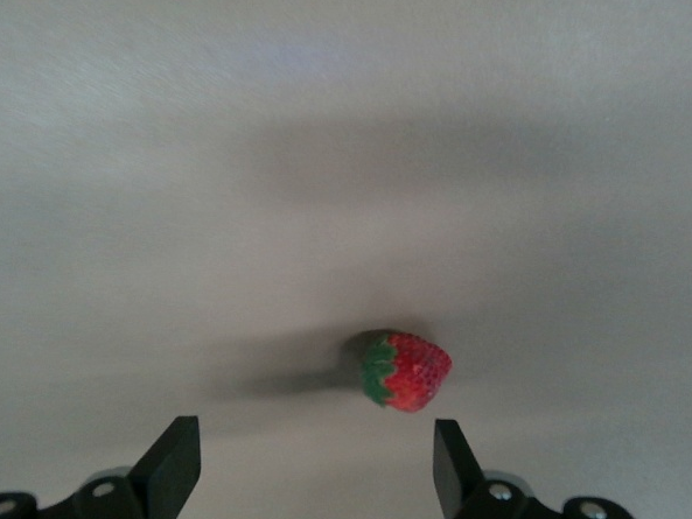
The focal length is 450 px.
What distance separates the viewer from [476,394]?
0.21m

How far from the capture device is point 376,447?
0.709 ft

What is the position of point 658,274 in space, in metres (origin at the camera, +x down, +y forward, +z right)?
(0.007, 0.195, 0.138)

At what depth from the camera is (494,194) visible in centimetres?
18.0

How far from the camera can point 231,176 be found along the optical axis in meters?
0.17

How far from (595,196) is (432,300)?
7.9cm

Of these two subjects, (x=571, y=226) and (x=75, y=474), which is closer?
(x=571, y=226)

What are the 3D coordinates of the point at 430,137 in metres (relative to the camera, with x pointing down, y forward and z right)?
(-0.046, 0.172, 0.032)

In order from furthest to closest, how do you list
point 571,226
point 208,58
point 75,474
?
point 75,474 > point 571,226 > point 208,58

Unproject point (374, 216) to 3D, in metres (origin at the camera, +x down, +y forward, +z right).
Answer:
(-0.017, 0.181, 0.011)

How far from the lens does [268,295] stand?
0.619 feet

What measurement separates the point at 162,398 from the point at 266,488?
69mm

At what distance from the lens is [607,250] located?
19.0 cm

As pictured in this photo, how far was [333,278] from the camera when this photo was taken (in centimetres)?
18.8

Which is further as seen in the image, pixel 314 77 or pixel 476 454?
pixel 476 454

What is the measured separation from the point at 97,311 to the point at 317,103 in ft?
0.41

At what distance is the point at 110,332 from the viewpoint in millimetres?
190

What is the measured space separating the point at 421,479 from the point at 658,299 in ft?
0.46

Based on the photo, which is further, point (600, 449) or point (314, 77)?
point (600, 449)

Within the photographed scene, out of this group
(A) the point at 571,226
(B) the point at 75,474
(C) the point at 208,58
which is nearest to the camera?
(C) the point at 208,58

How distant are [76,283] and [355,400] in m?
0.13

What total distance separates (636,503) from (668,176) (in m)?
0.18

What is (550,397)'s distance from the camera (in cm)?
21.3
